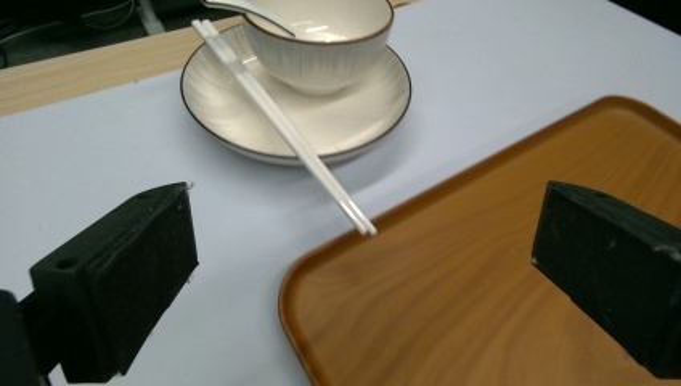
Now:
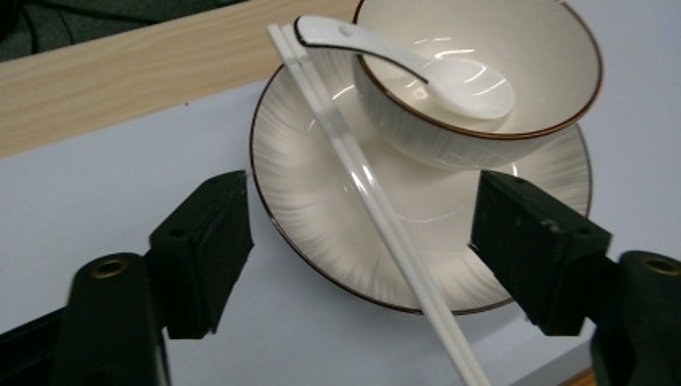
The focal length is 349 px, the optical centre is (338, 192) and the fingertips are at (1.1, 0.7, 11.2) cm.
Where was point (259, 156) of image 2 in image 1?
[191, 95]
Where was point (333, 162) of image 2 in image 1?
[247, 102]
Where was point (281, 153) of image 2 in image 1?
[208, 98]
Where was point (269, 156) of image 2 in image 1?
[199, 97]
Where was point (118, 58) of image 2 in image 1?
[80, 66]
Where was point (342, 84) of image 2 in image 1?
[246, 54]
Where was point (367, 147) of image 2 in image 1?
[270, 91]
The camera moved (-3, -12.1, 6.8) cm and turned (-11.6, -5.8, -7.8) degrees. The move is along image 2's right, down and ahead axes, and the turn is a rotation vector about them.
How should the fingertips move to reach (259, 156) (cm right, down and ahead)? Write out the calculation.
In image 1: (191, 95)
Lens distortion: small
Without the rotation = (191, 95) rotated by (11.6, 5.8, 7.8) degrees = (240, 0)
Disparity in y = 0 - 156 = -156 px
Pixels from centre = 0 - 192 = -192 px
Depth = (focal length · move down - pixels from centre · move ahead) / disparity = (349 · (-12.1) - (-192) · 6.8) / (-156) = (-4222.9 - (-1305.6)) / (-156) = -2917.3 / (-156) = 18.7 cm
Right of the camera = (x - centre x) · depth / focal length = (259 - 338) · 18.7 / 349 = -4.2 cm
Down from the camera = (y - centre y) · depth / focal length = (156 - 192) · 18.7 / 349 = -1.9 cm
Offset = (right, down, depth) - fingertips = (-4.2, -1.9, 18.7) - (1.1, 0.7, 11.2) = (-5.3, -2.6, 7.5) cm
Between the fingers? no
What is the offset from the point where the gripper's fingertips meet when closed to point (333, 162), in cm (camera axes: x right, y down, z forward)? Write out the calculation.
In image 1: (247, 102)
Lens distortion: small
Without the rotation = (247, 102) rotated by (11.6, 5.8, 7.8) degrees = (297, 14)
Disparity in y = 14 - 162 = -148 px
Pixels from centre = 14 - 192 = -178 px
Depth = (focal length · move down - pixels from centre · move ahead) / disparity = (349 · (-12.1) - (-178) · 6.8) / (-148) = (-4222.9 - (-1210.4)) / (-148) = -3012.5 / (-148) = 20.4 cm
Right of the camera = (x - centre x) · depth / focal length = (333 - 338) · 20.4 / 349 = -0.3 cm
Down from the camera = (y - centre y) · depth / focal length = (162 - 192) · 20.4 / 349 = -1.8 cm
Offset = (right, down, depth) - fingertips = (-0.3, -1.8, 20.4) - (1.1, 0.7, 11.2) = (-1.4, -2.5, 9.2) cm
Between the fingers? no
